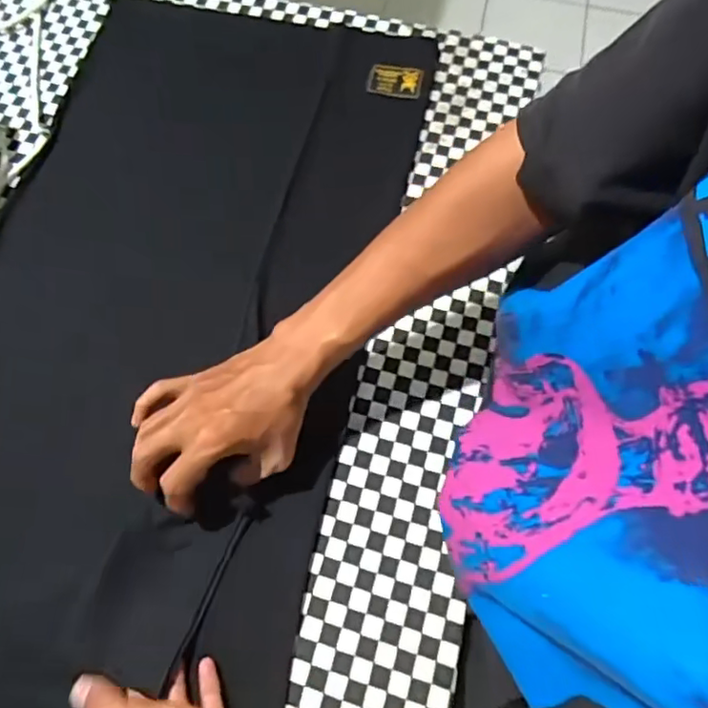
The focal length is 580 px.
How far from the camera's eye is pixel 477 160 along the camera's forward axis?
0.369 metres

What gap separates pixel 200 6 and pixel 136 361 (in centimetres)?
42.3

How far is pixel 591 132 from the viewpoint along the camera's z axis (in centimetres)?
30.2

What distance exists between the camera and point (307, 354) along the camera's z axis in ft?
1.355

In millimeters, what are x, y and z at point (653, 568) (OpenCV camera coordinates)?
(108, 77, 242)

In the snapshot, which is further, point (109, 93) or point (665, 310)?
point (109, 93)

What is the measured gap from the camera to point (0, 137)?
55.8cm

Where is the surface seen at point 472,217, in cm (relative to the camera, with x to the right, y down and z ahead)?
(7.1, -8.5, 36.5)

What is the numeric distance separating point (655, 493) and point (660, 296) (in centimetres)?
8.1

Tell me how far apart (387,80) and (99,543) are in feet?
1.725

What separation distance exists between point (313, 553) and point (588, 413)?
23.7 cm

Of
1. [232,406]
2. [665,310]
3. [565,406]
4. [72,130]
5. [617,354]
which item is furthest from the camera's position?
[72,130]

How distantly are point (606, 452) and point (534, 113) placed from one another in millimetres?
194

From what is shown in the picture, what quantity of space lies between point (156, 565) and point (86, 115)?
1.532ft

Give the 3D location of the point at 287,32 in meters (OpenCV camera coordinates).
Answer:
(-0.075, -0.365, 0.627)

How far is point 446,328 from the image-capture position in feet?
1.737

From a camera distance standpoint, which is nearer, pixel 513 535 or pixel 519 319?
pixel 513 535

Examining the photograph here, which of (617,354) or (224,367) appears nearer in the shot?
(617,354)

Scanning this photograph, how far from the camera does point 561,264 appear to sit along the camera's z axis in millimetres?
407

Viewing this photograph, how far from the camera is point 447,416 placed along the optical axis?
0.502 metres

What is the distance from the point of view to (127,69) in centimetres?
60.7

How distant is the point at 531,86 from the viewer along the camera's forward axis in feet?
2.077

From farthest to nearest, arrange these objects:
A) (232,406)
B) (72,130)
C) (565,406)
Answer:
(72,130), (232,406), (565,406)
